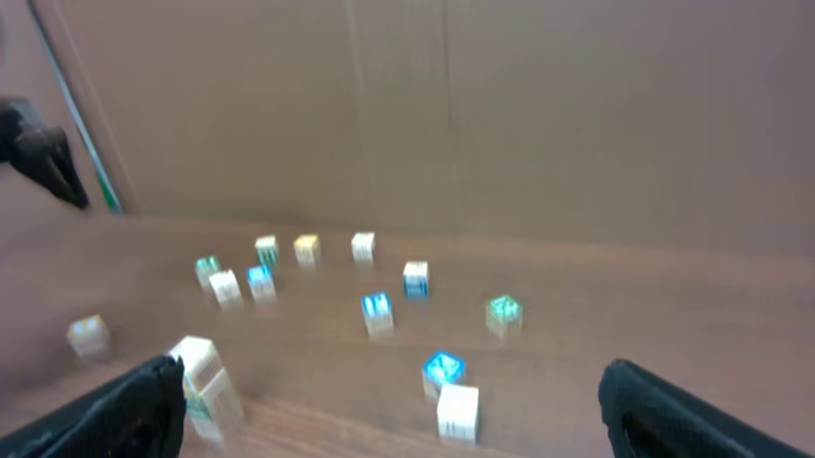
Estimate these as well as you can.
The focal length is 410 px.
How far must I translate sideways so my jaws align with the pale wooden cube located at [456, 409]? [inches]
right: 1.6
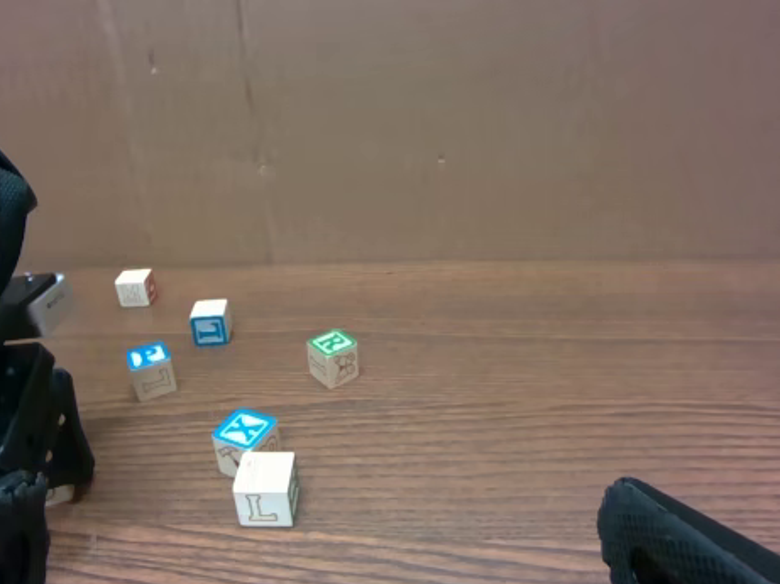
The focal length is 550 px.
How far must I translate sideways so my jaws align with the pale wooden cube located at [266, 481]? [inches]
left: 1.6
